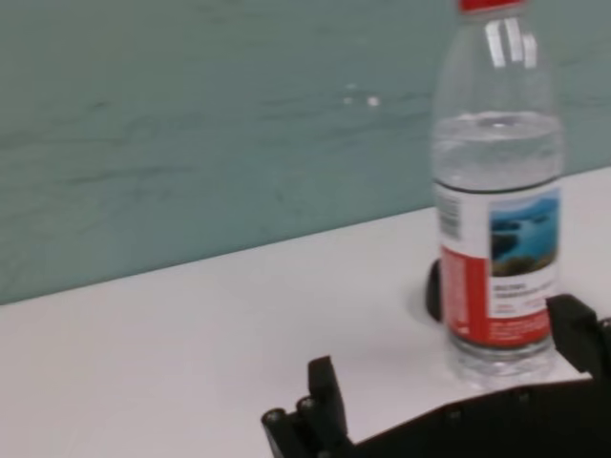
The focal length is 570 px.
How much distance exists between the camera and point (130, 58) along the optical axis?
0.494m

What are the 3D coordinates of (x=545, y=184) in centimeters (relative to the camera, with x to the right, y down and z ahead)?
(11.2, -2.6, 27.8)

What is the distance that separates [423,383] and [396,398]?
0.070 feet

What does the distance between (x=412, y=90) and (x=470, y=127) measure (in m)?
0.306

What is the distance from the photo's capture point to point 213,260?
56.4 cm

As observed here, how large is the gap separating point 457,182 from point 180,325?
0.860 feet

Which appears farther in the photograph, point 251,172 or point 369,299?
point 251,172

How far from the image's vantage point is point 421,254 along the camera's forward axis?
1.692 feet

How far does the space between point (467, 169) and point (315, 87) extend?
29.3cm

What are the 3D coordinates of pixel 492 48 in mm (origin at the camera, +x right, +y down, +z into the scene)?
(84, -89, 269)

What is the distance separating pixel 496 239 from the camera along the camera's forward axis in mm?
287

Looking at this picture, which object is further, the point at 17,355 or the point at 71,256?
the point at 71,256

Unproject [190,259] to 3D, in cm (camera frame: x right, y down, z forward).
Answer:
(-12.1, 1.9, 56.9)

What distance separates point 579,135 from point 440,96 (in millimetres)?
414

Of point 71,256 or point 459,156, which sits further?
point 71,256

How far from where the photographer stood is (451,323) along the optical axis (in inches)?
13.03

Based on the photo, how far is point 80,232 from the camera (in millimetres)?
534

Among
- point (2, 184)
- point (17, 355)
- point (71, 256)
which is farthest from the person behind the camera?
point (71, 256)

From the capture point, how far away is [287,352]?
1.312 feet

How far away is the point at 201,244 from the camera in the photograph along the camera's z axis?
22.33 inches

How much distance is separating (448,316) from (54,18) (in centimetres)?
38.9

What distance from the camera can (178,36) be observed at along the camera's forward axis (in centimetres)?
49.8

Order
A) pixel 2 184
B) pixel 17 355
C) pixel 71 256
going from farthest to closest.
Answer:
pixel 71 256 > pixel 2 184 > pixel 17 355
